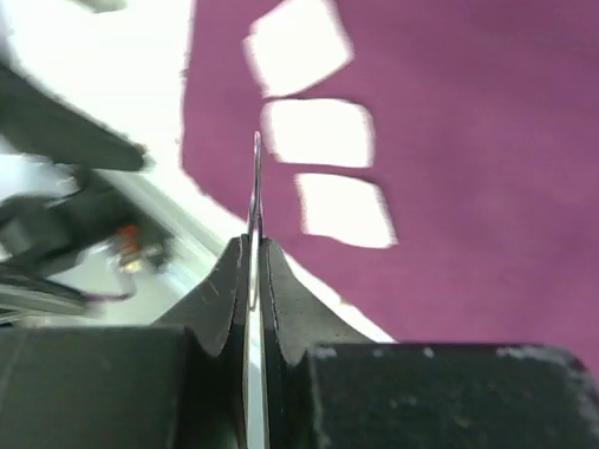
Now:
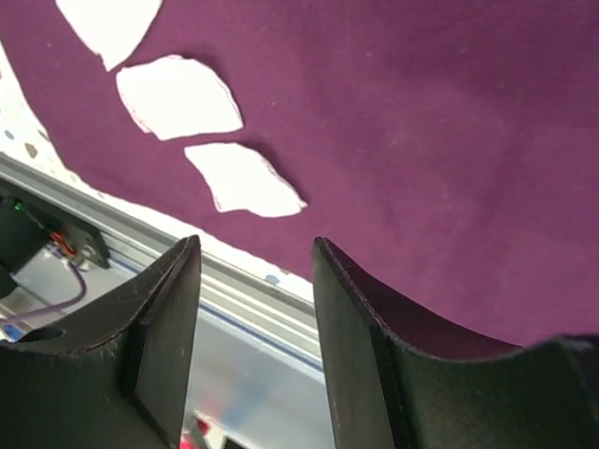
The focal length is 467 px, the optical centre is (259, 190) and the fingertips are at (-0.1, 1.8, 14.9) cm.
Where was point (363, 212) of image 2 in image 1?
[444, 257]
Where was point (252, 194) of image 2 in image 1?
[345, 223]
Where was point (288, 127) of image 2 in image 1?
[408, 174]
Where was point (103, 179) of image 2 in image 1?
[212, 185]
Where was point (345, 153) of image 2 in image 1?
[448, 205]
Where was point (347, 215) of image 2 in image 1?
[429, 258]
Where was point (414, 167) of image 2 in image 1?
[501, 226]
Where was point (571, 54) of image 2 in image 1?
out of view
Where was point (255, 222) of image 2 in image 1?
[337, 249]
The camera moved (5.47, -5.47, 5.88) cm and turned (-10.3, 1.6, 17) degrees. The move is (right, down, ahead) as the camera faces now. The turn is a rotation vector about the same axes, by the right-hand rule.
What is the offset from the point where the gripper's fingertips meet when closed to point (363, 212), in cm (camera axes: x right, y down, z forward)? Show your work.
Match in image 1: (444, 257)
Lens distortion: small
Corrected for the turn = (444, 257) rotated by (10.3, -1.6, -17) degrees = (428, 119)
Parallax in y = 119 - 212 = -93 px
Pixels from centre = 119 - 190 = -71 px
Depth = (focal length * move down - pixels from centre * move ahead) / parallax = (467 * (-5.47) - (-71) * 5.88) / (-93) = (-2554.49 - (-417.48)) / (-93) = -2137.01 / (-93) = 23.0 cm
Right of the camera = (x - centre x) * depth / focal length = (363 - 259) * 23.0 / 467 = 5.1 cm
Down from the camera = (y - centre y) * depth / focal length = (212 - 190) * 23.0 / 467 = 1.1 cm
Offset = (right, down, depth) - fingertips = (5.1, 1.1, 23.0) - (-0.1, 1.8, 14.9) = (5.2, -0.7, 8.1) cm
Would closing now pinch that exact spot? no
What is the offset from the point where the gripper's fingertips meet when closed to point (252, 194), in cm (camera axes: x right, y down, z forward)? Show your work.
Match in image 1: (345, 223)
Lens distortion: small
Corrected for the turn = (345, 223) rotated by (10.3, -1.6, -17) degrees = (326, 115)
Parallax in y = 115 - 194 = -79 px
Pixels from centre = 115 - 190 = -75 px
Depth = (focal length * move down - pixels from centre * move ahead) / parallax = (467 * (-5.47) - (-75) * 5.88) / (-79) = (-2554.49 - (-441)) / (-79) = -2113.49 / (-79) = 26.8 cm
Right of the camera = (x - centre x) * depth / focal length = (252 - 259) * 26.8 / 467 = -0.4 cm
Down from the camera = (y - centre y) * depth / focal length = (194 - 190) * 26.8 / 467 = 0.2 cm
Offset = (right, down, depth) - fingertips = (-0.4, 0.2, 26.8) - (-0.1, 1.8, 14.9) = (-0.3, -1.6, 11.9) cm
Would closing now pinch that exact spot? no
